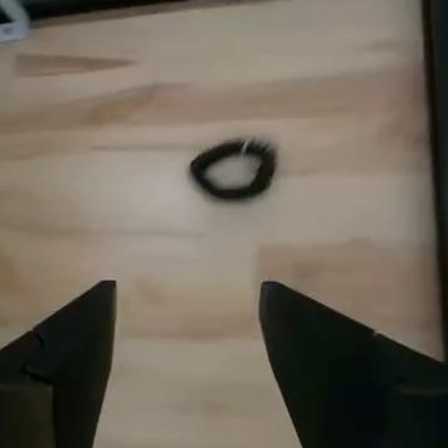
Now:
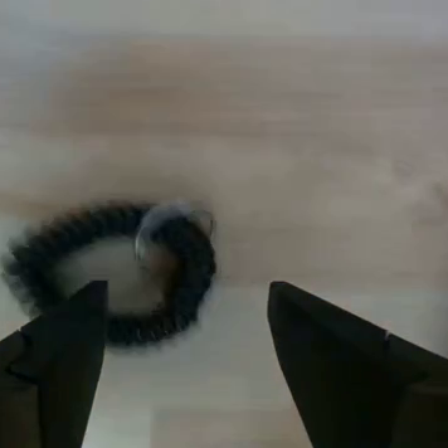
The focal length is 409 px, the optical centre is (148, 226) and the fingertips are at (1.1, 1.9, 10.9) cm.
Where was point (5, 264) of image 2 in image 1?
[186, 170]
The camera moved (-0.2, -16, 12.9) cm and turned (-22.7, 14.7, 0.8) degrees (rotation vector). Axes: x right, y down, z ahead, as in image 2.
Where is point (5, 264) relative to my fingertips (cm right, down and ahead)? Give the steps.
Match in image 1: (186, 170)
Lens distortion: small
With the camera's turn undone = (186, 170) rotated by (22.7, -14.7, -0.8) degrees = (74, -17)
Disparity in y = -17 − 264 = -281 px
Pixels from centre = -17 − 226 = -243 px
Depth = (focal length × move down − pixels from centre × move ahead) / disparity = (409 × (-16) − (-243) × 12.9) / (-281) = (-6544 − (-3134.7)) / (-281) = -3409.3 / (-281) = 12.1 cm
Right of the camera = (x − centre x) × depth / focal length = (5 − 148) × 12.1 / 409 = -4.2 cm
Down from the camera = (y − centre y) × depth / focal length = (264 − 226) × 12.1 / 409 = 1.1 cm
Offset = (right, down, depth) − fingertips = (-4.2, 1.1, 12.1) − (1.1, 1.9, 10.9) = (-5.3, -0.8, 1.2) cm
Between the fingers? no
